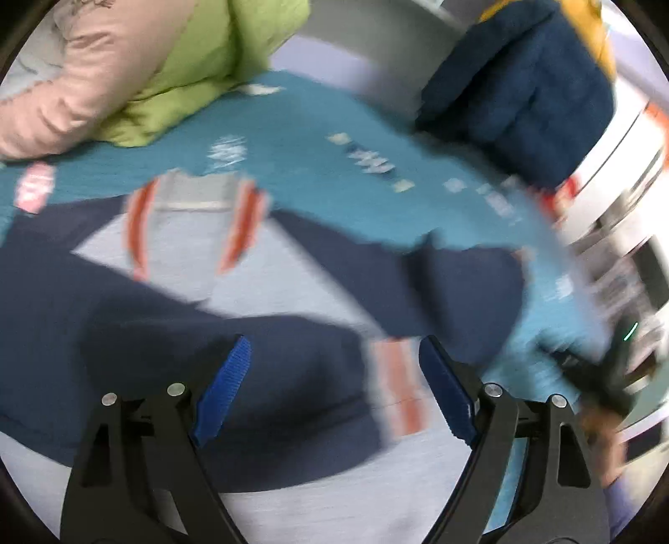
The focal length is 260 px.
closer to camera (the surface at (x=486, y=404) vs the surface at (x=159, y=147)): The surface at (x=486, y=404).
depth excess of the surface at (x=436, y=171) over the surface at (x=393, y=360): 0.33 m.
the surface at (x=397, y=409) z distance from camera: 0.17 m.
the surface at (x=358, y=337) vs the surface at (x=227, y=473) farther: The surface at (x=358, y=337).
